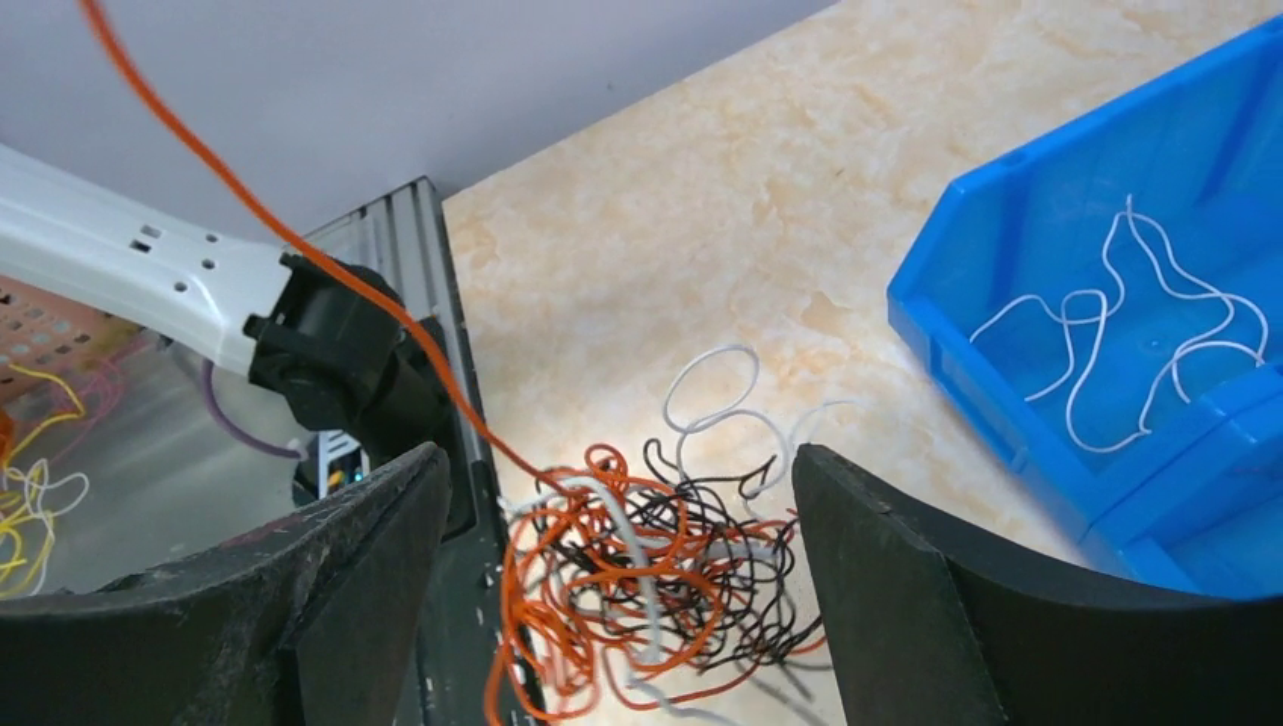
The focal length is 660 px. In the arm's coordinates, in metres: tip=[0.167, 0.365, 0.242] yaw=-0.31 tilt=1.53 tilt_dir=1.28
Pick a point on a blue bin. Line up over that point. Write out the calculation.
Blue bin: at (1168, 502)
Spot straight below the gripper: (763, 678)
Error right in the image ≈ 0.165 m
Error up in the image ≈ 0.032 m
Image right, in the arm's axes = (cos(yaw), sin(yaw)) = (cos(-0.31), sin(-0.31)) = (0.952, -0.305)
Image up, in the arm's axes = (-sin(yaw), cos(yaw)) = (0.305, 0.952)
Move = error right × image right + error up × image up = 0.165 × (0.952, -0.305) + 0.032 × (0.305, 0.952) = (0.167, -0.020) m
Target = tip + move = (0.167, 0.365) + (0.167, -0.020) = (0.334, 0.345) m
Length of the move = √(0.167² + (-0.020)²) = 0.168 m
Lined up already (within 0.02 m)? 0.168 ≥ 0.02, so no
